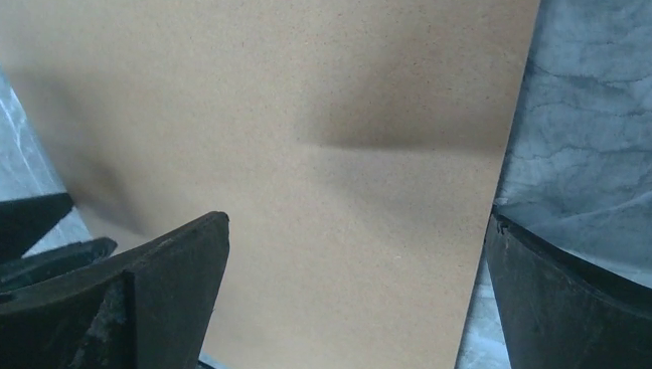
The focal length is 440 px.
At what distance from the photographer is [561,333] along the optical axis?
86 millimetres

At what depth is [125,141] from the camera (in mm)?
260

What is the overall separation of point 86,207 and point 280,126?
24.9 centimetres

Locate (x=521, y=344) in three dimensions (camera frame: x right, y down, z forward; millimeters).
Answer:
(51, 42, 110)

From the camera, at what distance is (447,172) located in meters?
0.14

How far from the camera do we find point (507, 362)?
0.604 ft

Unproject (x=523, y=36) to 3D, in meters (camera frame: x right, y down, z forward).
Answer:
(0.051, -0.038, 0.107)

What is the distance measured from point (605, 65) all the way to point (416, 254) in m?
0.10

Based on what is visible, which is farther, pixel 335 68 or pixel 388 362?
pixel 388 362

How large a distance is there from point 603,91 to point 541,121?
0.69 inches

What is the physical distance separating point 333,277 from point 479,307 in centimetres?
7.5

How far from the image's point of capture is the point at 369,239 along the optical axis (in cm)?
18.8

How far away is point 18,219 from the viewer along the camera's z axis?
0.34m

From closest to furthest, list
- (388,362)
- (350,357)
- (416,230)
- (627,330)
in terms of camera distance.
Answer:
(627,330) < (416,230) < (388,362) < (350,357)

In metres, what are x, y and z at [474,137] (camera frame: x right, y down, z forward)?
(0.046, -0.015, 0.132)

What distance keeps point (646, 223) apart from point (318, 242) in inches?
5.32

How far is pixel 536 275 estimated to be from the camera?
9.9cm

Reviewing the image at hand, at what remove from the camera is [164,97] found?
0.704ft

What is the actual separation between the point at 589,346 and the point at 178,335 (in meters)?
0.10

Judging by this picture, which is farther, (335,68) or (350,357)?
(350,357)

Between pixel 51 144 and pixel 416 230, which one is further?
pixel 51 144

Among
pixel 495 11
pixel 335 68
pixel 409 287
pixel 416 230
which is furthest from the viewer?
pixel 409 287

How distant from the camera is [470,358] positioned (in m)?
0.20
